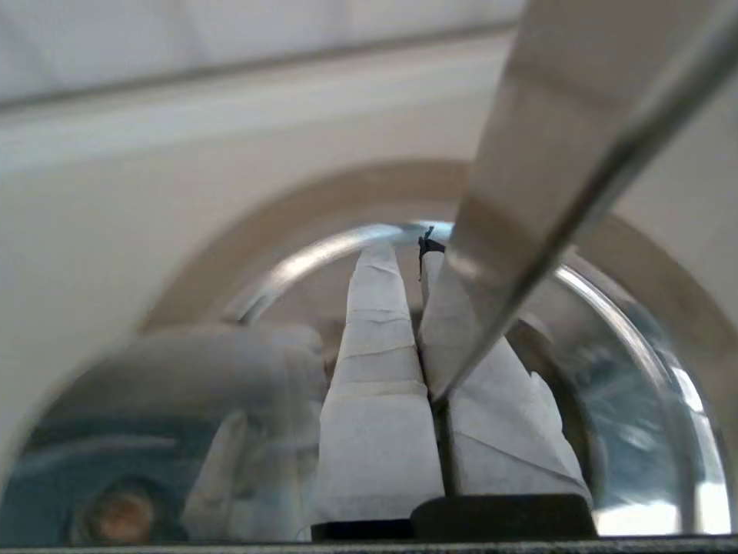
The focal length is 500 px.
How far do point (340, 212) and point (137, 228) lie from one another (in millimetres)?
108

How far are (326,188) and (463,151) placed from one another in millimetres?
79

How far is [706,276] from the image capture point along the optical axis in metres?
0.251

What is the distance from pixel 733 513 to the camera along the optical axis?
0.209m

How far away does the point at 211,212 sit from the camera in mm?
264

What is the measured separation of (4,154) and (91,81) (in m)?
0.064

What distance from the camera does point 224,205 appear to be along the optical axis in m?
0.266

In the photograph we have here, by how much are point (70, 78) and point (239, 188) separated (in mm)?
103

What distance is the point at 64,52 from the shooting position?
24.5 centimetres

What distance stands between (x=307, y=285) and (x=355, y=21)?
0.141m

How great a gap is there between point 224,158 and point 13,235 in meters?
0.118

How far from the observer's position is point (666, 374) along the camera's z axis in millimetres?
232

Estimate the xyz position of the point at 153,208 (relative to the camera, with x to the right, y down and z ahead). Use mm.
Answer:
(-116, -37, 266)

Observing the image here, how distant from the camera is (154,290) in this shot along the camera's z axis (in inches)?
9.82

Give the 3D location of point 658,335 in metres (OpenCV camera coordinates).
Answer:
(0.142, 0.029, 0.239)

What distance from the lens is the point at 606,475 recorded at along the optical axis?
0.729 feet

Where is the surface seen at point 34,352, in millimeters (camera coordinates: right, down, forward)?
(-163, 36, 240)

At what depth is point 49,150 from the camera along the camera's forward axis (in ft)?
0.896
